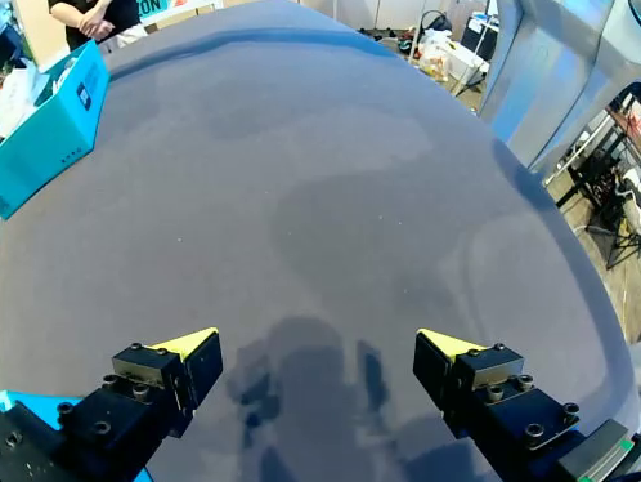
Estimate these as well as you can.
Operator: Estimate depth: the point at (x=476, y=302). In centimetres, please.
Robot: 24.7 cm
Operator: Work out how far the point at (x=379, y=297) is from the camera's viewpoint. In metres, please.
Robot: 0.250 m
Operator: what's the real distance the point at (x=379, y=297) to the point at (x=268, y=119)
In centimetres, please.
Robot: 28.4 cm
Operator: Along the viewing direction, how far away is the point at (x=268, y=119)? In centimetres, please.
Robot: 35.9 cm
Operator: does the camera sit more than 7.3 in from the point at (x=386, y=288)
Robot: yes
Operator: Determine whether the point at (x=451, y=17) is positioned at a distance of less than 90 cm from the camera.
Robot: no
